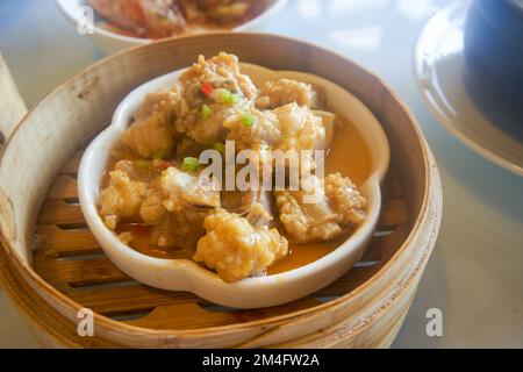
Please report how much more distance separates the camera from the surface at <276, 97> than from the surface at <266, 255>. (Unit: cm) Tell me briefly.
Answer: The surface at <276, 97> is farther by 6.1 cm.
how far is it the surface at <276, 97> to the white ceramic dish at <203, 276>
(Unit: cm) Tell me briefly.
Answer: Looks like 9.8 cm.
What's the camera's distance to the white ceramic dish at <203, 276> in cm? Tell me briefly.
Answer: The white ceramic dish at <203, 276> sits about 32.0 cm away.
